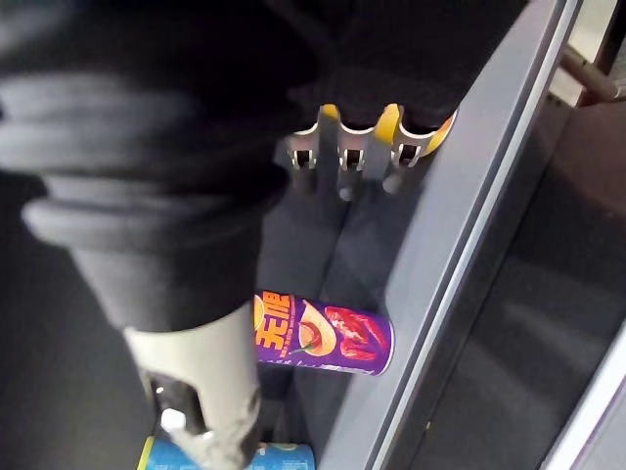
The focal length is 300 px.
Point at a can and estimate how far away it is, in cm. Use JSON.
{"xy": [300, 332], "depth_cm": 25.2}
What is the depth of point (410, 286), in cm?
28.1
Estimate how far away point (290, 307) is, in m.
0.256
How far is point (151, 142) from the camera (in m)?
0.045
